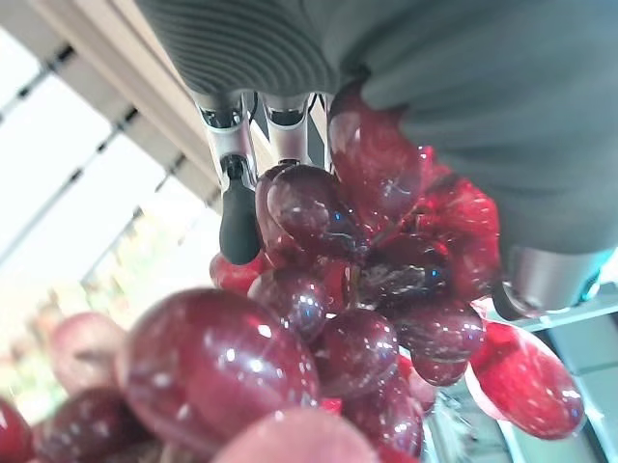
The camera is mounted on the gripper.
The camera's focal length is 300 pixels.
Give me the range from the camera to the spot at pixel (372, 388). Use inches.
3.4 in
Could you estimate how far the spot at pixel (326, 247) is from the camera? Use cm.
8.7 cm
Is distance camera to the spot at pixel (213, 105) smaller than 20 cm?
yes
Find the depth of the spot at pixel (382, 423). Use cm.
8.4 cm
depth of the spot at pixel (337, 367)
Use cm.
8.4 cm
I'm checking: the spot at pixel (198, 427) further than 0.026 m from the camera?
yes
